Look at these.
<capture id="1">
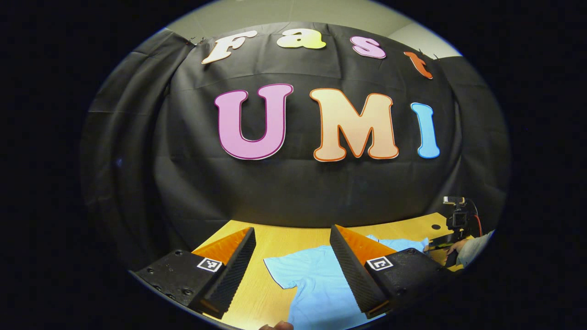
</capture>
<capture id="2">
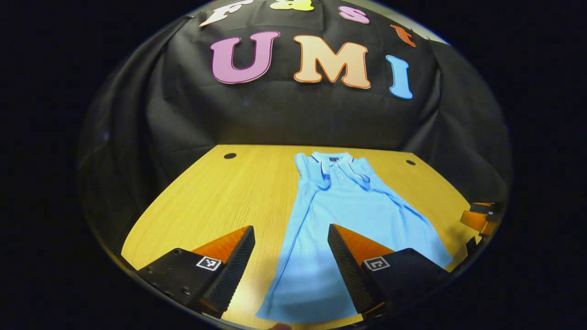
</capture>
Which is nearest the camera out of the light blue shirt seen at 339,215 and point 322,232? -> Point 322,232.
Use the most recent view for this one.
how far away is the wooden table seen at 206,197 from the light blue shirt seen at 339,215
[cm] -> 33.9 cm.
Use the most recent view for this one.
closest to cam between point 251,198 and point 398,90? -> Point 251,198.
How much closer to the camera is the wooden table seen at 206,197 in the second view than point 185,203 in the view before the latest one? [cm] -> 19.8 cm.
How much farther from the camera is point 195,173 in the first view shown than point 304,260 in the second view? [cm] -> 32.8 cm.
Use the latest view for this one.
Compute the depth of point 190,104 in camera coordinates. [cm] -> 50.5 cm.
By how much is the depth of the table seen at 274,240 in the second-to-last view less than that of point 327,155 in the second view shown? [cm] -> 9.6 cm.
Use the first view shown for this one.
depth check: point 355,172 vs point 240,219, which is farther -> Point 240,219.
